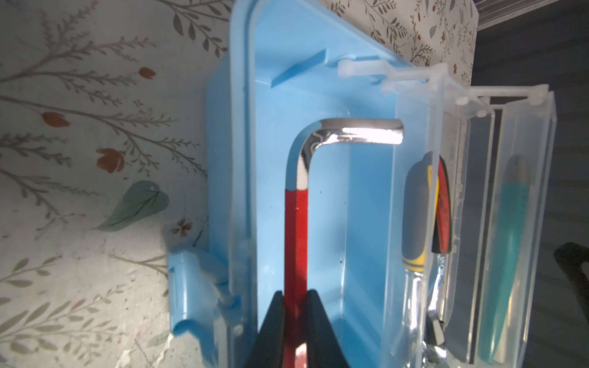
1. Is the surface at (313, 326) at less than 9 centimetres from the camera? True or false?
true
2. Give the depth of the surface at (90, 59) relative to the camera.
9.8 centimetres
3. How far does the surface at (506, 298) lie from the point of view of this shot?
16.0 centimetres
